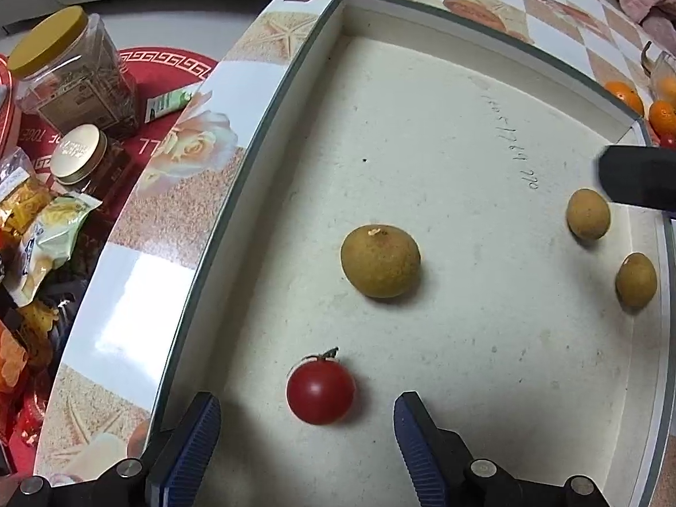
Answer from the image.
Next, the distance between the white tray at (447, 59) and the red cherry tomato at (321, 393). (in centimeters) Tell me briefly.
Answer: roughly 20.1cm
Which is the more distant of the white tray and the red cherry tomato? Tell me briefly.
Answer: the white tray
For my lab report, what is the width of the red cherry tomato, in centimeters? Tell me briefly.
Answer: roughly 2.4cm
